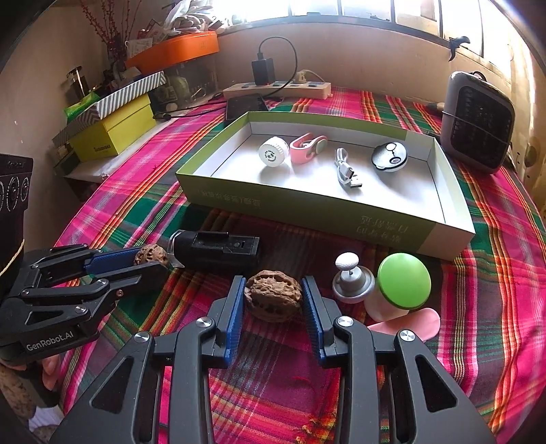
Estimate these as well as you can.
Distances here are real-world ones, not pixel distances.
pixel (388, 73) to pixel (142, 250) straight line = 625 millimeters
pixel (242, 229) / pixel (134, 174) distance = 223 millimeters
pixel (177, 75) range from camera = 405 millimeters
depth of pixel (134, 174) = 260 millimeters
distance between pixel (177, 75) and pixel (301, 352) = 624 millimeters
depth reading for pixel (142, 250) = 133 millimeters
